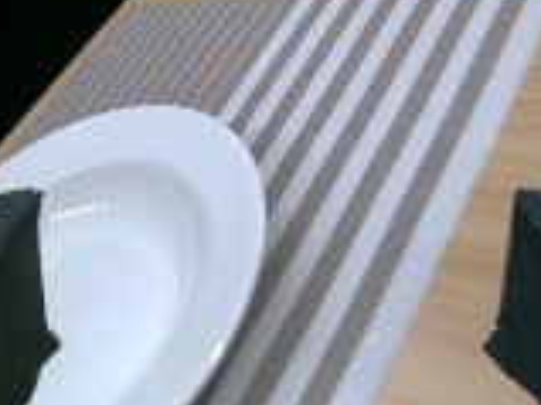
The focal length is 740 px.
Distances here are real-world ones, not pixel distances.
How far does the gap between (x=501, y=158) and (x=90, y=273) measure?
19.3cm

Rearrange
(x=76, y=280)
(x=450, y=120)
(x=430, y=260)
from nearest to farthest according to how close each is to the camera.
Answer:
(x=430, y=260) → (x=450, y=120) → (x=76, y=280)

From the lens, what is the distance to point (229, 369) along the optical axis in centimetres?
28.6

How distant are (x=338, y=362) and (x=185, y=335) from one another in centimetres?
5.6

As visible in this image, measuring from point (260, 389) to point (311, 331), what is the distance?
0.029 meters

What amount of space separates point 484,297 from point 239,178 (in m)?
0.103

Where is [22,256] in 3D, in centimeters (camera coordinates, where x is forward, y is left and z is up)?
(8.9, 3.1, -0.7)

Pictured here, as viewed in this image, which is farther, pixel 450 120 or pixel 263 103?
pixel 263 103

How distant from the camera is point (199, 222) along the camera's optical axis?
313mm

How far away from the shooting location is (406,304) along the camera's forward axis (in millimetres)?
272

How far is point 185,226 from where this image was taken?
0.328m

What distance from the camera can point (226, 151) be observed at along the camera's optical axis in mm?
315

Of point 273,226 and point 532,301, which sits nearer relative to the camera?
point 532,301

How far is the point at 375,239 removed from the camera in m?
0.297

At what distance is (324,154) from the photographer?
34.1 centimetres

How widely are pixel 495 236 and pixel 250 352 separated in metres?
0.101

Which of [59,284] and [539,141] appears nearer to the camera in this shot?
[539,141]

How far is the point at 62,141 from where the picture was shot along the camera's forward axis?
378mm

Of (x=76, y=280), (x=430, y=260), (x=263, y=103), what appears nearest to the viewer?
(x=430, y=260)

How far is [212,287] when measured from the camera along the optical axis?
0.897 ft

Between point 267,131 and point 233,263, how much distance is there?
0.372ft

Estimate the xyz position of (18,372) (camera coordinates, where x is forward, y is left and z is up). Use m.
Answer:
(0.088, 0.031, -0.021)

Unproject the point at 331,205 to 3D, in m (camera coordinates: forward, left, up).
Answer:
(0.320, -0.025, -0.001)
